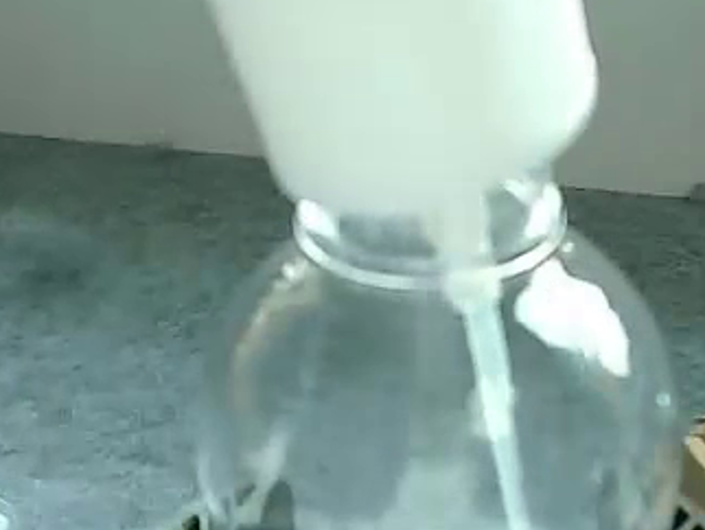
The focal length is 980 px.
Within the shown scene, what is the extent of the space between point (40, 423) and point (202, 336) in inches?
2.68

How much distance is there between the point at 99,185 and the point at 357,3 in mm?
439

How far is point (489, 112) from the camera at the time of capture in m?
0.078

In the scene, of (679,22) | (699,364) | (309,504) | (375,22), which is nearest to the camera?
(375,22)

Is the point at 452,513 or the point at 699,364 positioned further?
the point at 699,364

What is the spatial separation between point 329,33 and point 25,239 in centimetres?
40.2

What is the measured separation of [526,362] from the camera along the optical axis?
0.294ft

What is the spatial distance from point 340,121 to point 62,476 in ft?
0.864

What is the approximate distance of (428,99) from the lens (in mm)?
76

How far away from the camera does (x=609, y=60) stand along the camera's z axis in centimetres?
43.6

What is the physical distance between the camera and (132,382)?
35.4 centimetres

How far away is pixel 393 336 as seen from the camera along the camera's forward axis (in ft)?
0.290

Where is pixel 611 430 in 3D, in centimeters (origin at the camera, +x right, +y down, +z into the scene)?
(2.5, 1.6, 9.3)

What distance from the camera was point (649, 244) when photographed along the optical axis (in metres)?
0.418

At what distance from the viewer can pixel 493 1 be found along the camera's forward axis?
2.90 inches

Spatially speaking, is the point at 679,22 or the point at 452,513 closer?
the point at 452,513

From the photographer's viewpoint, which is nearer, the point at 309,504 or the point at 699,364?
the point at 309,504

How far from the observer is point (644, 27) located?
16.71 inches

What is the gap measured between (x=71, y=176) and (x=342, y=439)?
43.9cm

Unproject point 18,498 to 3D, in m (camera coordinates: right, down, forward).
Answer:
(-0.102, 0.072, 0.306)

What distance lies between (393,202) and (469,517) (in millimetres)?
31

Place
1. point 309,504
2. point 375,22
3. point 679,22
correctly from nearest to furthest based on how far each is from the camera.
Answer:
point 375,22
point 309,504
point 679,22

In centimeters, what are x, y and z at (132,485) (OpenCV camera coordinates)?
(-6.8, 6.8, 30.8)
